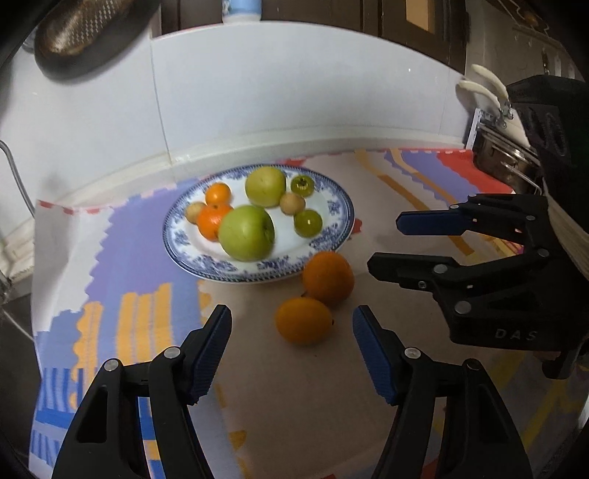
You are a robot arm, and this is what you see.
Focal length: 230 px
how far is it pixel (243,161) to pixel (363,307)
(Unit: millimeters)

297 millimeters.

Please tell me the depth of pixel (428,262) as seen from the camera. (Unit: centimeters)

9.9 centimeters.

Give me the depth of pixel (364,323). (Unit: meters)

0.096 meters.

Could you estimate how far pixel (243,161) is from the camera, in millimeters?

325 millimeters.

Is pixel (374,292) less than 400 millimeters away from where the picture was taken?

Yes.

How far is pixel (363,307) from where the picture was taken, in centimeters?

10.5 centimeters.

